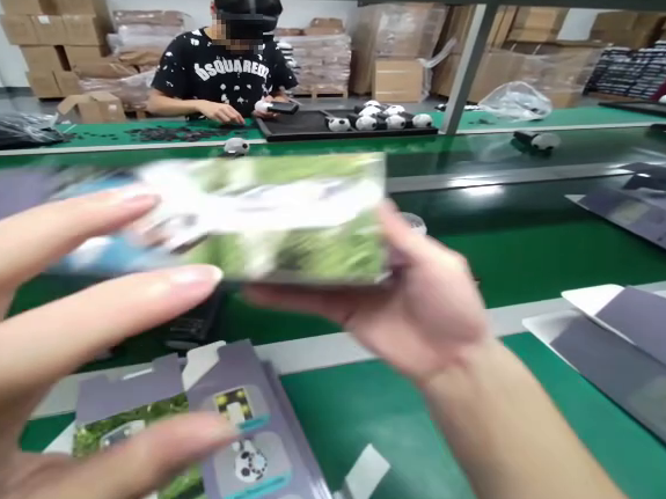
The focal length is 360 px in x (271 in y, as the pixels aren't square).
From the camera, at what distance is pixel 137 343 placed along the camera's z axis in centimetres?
35.7

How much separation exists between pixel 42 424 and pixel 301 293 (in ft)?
0.812

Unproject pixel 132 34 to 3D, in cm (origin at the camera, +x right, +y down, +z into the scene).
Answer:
(-302.6, -428.4, 452.5)

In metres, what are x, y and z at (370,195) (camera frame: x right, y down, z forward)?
(0.017, -0.033, 0.165)

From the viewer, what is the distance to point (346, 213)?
164 mm

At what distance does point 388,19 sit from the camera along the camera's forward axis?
15.380 feet

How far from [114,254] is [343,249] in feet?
0.395

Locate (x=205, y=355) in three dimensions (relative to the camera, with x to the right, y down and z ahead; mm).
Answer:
(-113, 121, 331)

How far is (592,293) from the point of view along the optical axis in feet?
1.279

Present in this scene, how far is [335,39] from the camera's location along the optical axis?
15.078 feet

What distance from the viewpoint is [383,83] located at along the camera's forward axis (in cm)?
516.3

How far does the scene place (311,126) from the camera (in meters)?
1.146

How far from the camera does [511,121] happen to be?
1385mm

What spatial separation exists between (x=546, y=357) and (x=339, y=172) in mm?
382

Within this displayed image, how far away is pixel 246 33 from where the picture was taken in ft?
3.259
